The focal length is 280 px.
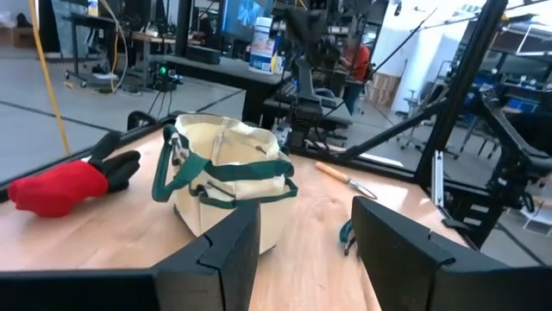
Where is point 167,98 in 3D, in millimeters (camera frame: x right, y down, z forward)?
(-1614, -867, 4064)

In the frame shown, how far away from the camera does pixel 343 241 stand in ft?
1.394

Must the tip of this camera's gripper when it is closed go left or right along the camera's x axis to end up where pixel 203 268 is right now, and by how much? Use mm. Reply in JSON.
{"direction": "left", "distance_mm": 26}

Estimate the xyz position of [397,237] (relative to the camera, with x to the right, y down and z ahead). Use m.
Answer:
(0.031, 0.020, 0.072)

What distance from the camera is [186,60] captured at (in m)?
1.092

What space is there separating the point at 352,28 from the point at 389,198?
37.3 cm

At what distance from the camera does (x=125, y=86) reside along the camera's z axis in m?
4.149

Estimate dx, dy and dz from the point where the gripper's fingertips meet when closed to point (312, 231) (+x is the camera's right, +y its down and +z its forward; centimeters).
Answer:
(4.5, 10.0, 34.2)

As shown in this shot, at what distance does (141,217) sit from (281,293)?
22.3 centimetres

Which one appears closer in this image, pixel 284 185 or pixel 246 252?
pixel 246 252

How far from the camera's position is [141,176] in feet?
1.617

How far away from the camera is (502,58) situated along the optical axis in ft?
14.713

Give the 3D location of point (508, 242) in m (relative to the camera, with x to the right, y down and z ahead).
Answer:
(1.996, 0.727, 2.394)

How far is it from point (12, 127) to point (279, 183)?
311.9 centimetres

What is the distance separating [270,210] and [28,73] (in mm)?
5134

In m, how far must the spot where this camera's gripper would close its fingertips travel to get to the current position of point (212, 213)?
0.229

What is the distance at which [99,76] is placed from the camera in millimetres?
3926

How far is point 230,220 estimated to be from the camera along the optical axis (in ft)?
0.273

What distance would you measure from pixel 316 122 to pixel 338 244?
15.84 inches

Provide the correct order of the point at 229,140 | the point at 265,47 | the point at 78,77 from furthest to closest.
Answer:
1. the point at 78,77
2. the point at 265,47
3. the point at 229,140

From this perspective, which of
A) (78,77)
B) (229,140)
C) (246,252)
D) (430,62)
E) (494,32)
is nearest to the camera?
(246,252)

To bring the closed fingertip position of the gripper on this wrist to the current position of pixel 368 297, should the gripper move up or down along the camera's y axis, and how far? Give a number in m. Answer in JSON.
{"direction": "down", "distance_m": 0.154}

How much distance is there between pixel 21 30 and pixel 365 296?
668.0 centimetres

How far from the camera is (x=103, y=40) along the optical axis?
379.1 cm

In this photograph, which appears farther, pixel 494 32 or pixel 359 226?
pixel 494 32

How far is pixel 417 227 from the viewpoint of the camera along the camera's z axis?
0.077 metres
